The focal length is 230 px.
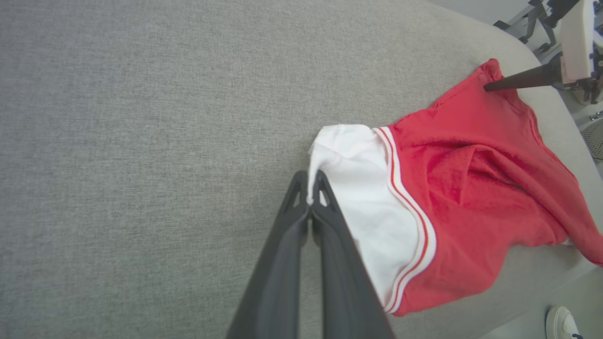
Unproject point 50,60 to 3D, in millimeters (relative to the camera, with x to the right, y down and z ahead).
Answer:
(-170, -69, 146)

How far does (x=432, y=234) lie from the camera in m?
0.156

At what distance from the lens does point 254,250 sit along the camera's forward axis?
15.6cm

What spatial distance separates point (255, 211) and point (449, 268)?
148 millimetres

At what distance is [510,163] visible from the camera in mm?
234

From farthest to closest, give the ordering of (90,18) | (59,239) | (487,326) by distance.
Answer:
1. (487,326)
2. (90,18)
3. (59,239)

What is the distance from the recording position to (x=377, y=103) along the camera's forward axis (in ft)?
0.754

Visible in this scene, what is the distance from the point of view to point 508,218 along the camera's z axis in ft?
0.703

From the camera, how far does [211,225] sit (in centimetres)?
15.1

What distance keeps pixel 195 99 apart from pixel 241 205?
0.086 meters

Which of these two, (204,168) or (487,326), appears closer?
(204,168)

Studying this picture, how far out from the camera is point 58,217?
0.125m

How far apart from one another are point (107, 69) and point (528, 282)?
46.7 centimetres

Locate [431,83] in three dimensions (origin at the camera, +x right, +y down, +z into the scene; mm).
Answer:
(157, -95, 273)

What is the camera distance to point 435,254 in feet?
0.503

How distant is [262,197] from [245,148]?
0.129 ft

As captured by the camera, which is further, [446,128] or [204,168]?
[446,128]
